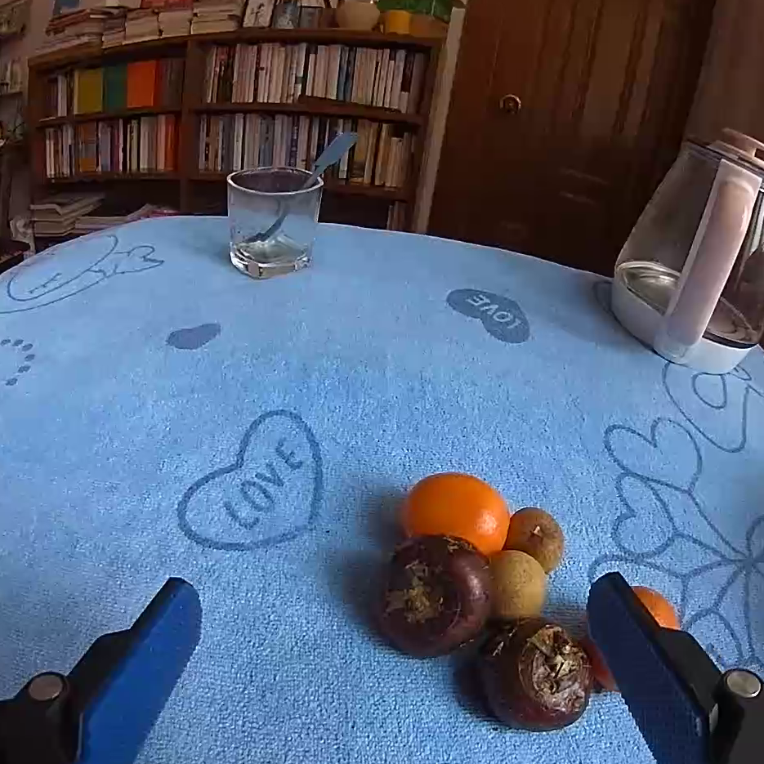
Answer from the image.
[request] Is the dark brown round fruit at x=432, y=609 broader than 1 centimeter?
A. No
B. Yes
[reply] B.
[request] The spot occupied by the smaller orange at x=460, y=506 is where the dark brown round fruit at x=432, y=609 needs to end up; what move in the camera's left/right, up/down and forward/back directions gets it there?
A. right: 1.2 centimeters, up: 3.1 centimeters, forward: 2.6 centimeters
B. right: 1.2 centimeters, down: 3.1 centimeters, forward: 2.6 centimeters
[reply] A.
